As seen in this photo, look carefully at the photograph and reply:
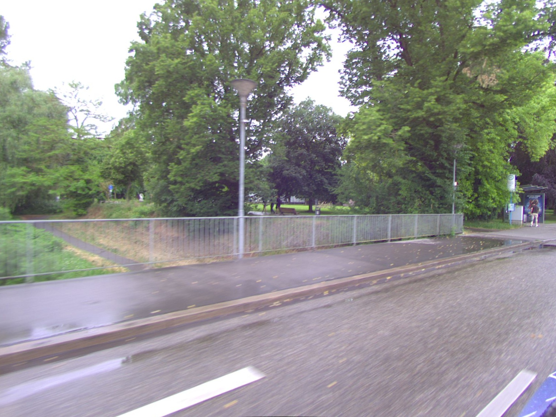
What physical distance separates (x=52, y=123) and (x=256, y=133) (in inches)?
1248

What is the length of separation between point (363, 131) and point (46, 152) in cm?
4124

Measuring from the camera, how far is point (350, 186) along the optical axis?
19.9 metres

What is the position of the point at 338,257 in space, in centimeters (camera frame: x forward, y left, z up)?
(883, -155, -120)

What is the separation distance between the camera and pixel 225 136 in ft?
79.8

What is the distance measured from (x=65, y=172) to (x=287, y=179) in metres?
24.9

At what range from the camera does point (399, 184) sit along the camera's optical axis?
18268mm

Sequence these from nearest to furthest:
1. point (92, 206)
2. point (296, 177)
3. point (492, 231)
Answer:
1. point (492, 231)
2. point (296, 177)
3. point (92, 206)

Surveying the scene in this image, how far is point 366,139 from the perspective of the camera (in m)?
12.8

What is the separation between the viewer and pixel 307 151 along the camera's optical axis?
35.5 metres

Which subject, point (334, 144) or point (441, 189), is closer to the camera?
point (441, 189)

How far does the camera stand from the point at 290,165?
115ft

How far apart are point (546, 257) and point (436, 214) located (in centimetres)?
806

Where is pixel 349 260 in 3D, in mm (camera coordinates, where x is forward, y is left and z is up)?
(8411, -1756, -1230)

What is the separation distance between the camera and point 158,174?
29900 millimetres

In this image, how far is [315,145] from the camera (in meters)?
39.5

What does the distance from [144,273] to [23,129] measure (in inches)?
1242

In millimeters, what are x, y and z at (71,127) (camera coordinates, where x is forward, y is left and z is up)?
(39563, 23479, 8940)

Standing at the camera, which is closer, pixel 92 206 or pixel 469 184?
pixel 469 184

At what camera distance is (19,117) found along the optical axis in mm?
42016

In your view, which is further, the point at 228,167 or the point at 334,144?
the point at 334,144

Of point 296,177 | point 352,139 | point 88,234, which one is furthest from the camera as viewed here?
point 88,234

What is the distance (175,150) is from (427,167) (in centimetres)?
1716
